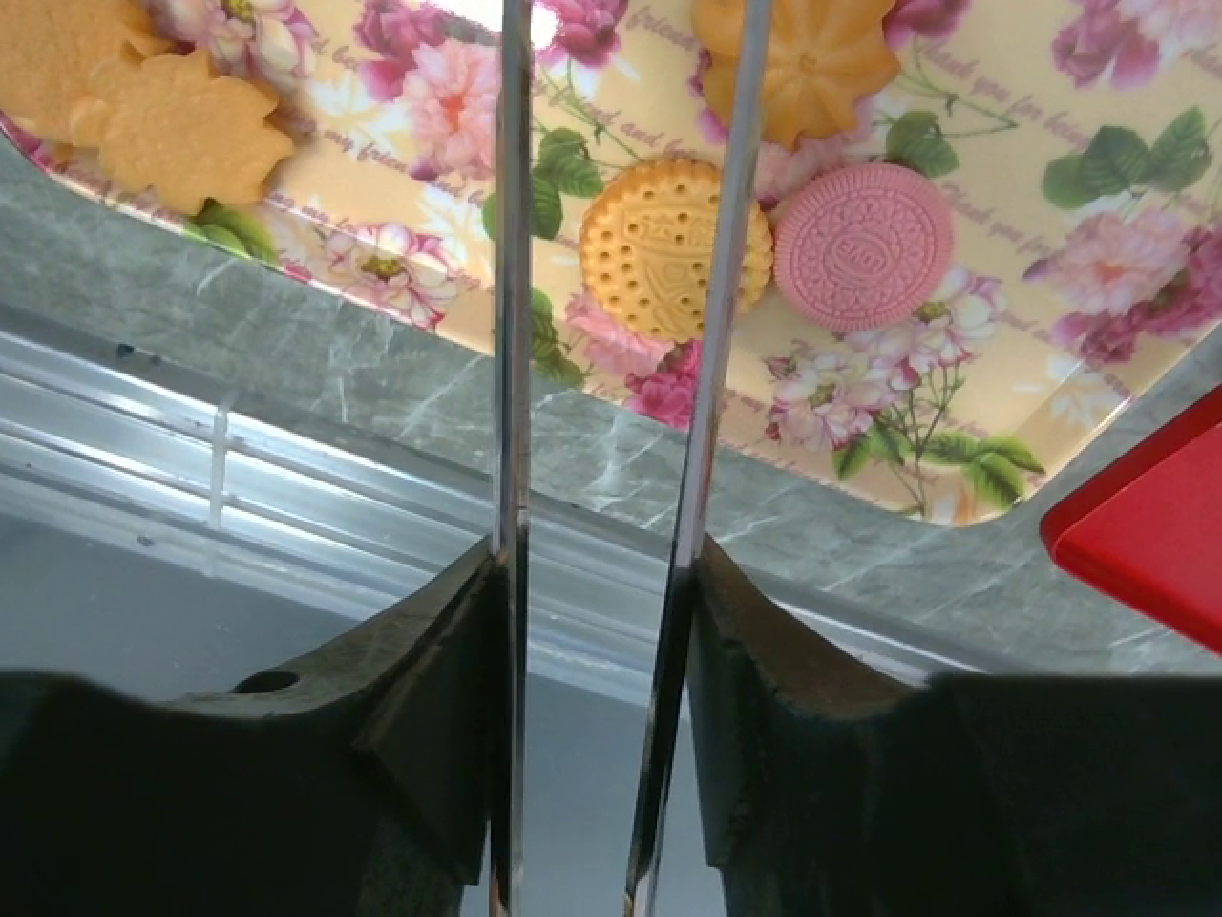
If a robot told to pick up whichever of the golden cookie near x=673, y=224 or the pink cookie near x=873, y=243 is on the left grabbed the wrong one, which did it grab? the pink cookie
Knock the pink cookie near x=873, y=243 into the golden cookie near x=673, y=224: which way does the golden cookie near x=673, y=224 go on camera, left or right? left
